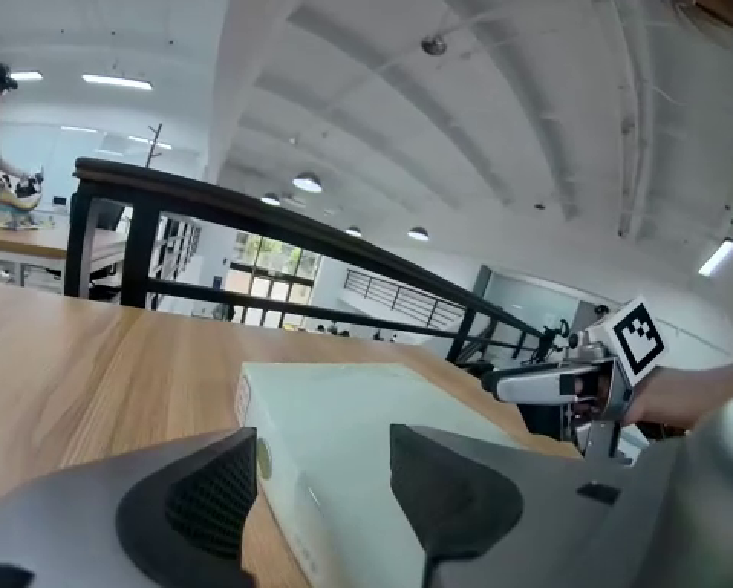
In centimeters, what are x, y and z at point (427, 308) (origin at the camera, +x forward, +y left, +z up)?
(706.3, -187.1, -43.1)

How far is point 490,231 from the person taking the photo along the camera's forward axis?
19.139ft

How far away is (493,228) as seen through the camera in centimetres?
578.7

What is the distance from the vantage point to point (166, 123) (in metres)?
3.001

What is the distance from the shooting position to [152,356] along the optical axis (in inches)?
8.31

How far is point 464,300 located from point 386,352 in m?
0.719

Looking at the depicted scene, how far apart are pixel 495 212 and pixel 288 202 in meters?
5.830

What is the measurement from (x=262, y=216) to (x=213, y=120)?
2.846 m

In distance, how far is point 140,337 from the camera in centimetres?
22.9

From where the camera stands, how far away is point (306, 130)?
4.217m

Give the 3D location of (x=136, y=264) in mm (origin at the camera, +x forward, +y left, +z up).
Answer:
(349, 480, 75)

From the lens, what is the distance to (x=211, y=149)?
286.6 centimetres

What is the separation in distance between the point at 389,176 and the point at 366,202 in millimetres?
1693

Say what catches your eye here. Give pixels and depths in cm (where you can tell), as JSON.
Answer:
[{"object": "black railing", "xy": [299, 222], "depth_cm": 55.6}, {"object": "box", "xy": [361, 409]}]

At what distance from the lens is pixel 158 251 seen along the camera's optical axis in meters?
1.200

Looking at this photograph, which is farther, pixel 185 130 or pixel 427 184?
pixel 427 184

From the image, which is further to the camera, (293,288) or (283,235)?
(293,288)

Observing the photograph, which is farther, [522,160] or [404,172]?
[404,172]
